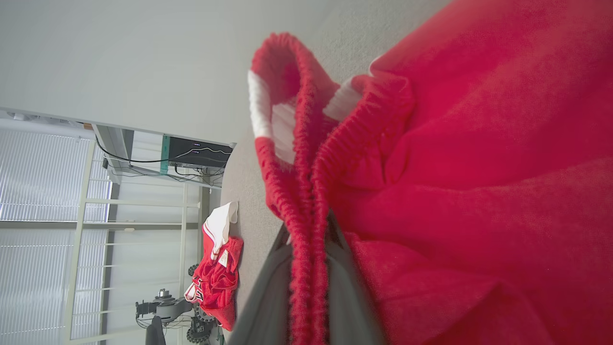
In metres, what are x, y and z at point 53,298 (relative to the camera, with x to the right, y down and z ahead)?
(-2.346, 1.163, 2.046)

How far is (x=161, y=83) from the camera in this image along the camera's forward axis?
710mm

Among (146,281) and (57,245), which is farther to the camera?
(146,281)

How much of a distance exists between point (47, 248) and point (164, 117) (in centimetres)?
247.6

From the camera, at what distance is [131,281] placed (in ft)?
8.267

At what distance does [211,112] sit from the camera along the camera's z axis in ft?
2.834

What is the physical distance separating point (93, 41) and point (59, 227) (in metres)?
2.670

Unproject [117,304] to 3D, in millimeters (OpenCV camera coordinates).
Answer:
(-2009, 1395, 2418)

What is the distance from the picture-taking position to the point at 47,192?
2167 mm

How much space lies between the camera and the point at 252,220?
385 mm

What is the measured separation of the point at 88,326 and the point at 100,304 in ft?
0.670

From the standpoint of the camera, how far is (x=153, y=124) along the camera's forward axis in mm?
902

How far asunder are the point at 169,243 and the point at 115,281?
2.061ft

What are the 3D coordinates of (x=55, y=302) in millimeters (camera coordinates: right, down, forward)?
(-2329, 1203, 2047)

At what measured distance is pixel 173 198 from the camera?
282.4 centimetres

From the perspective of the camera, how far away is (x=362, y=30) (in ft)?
0.808

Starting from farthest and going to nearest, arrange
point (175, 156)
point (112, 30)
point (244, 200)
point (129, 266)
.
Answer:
point (129, 266) → point (175, 156) → point (112, 30) → point (244, 200)

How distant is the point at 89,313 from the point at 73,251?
2.094 feet

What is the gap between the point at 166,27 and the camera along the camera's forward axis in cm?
53.8

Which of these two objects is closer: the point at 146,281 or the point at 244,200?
the point at 244,200

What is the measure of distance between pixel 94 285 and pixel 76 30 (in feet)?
9.229

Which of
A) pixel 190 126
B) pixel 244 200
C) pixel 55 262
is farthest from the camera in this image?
pixel 55 262

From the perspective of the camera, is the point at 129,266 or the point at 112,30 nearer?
the point at 112,30
